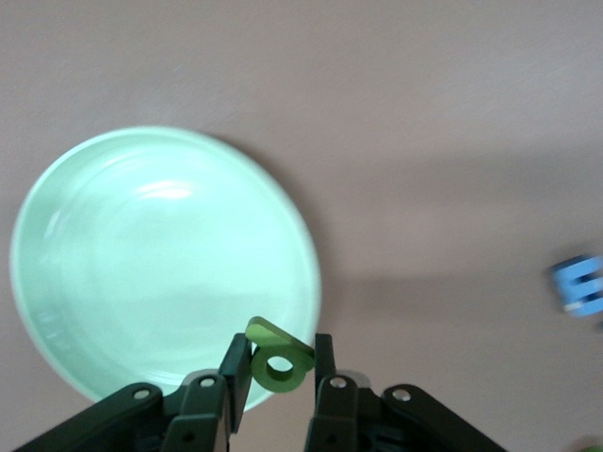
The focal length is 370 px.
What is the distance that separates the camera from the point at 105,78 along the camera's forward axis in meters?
0.232

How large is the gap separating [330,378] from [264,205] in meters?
0.130

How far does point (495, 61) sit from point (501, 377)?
8.15 inches

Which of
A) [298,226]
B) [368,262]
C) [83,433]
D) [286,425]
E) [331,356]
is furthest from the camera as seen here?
[286,425]

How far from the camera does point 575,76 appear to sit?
21.0cm

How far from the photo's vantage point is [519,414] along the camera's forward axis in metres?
0.257

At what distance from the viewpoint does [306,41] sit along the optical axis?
0.218 meters

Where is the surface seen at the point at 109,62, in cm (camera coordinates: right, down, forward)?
(-12.4, -10.7, 23.0)

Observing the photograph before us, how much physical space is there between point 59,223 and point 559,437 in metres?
0.375

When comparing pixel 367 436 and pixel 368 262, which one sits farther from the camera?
pixel 368 262

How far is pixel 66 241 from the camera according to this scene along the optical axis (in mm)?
244

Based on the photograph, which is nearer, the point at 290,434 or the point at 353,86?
the point at 353,86

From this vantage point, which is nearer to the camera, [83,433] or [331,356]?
[83,433]

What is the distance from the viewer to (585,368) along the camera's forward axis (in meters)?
0.246

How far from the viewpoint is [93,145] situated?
0.699 feet

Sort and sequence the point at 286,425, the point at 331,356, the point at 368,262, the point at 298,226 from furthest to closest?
1. the point at 286,425
2. the point at 368,262
3. the point at 298,226
4. the point at 331,356

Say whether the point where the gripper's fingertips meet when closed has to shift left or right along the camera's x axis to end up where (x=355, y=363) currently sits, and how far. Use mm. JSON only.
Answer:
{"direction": "right", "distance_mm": 47}

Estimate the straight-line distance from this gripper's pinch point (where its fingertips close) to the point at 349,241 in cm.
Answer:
10.1

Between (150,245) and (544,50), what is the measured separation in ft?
0.885

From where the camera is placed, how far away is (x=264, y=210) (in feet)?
0.755

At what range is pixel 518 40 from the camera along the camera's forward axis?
0.209m

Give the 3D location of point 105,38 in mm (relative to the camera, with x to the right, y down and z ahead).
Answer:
(-125, -121, 227)

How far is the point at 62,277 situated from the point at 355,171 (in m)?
0.211

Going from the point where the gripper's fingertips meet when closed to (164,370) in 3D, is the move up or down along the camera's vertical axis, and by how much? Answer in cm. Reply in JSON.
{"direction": "down", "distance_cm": 3.9}

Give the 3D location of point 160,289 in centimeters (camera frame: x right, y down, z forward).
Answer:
(-9.9, 4.1, 25.1)

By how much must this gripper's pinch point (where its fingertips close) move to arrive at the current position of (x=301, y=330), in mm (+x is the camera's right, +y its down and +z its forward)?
(8, 1, 67)
